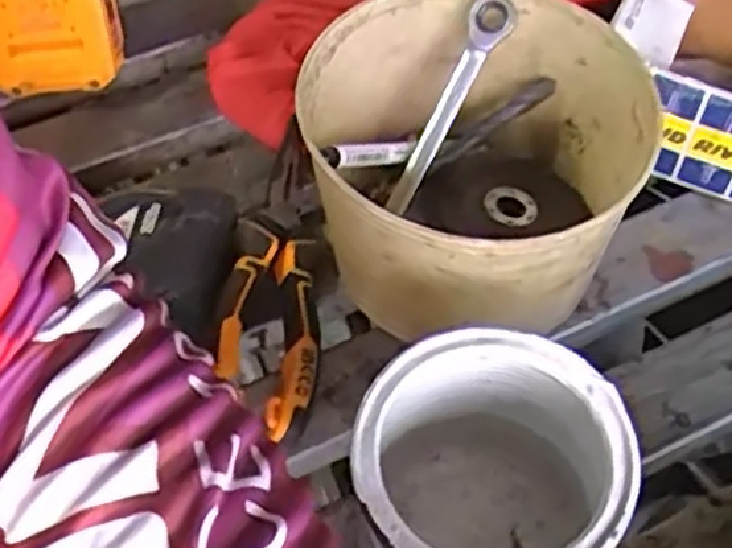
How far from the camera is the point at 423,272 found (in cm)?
41.6

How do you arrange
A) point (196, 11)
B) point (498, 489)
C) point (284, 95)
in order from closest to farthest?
point (498, 489) → point (284, 95) → point (196, 11)

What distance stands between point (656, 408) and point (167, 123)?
35.5cm

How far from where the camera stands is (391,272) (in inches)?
16.86

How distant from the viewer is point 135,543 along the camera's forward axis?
0.785 feet

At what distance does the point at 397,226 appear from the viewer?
0.392m

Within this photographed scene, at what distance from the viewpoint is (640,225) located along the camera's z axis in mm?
514

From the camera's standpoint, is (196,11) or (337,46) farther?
(196,11)

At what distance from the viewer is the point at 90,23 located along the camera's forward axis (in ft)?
1.781

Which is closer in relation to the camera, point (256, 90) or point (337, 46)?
point (337, 46)

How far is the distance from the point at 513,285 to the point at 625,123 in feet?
0.328

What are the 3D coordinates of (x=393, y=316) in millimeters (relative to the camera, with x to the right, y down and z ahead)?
(13, 21, 466)

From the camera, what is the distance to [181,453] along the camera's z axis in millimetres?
255

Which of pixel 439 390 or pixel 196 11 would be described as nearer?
pixel 439 390

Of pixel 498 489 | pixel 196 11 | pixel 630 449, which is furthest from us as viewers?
pixel 196 11

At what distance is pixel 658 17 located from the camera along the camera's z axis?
0.524m

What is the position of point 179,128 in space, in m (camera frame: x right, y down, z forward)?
(-0.121, -0.094, 0.612)

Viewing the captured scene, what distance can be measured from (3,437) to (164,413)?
0.044 m

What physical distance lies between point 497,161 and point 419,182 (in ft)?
0.160

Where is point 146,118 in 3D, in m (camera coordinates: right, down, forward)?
(-0.146, -0.104, 0.626)

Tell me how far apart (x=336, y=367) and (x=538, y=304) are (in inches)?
4.24

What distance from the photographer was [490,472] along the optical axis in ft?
1.421
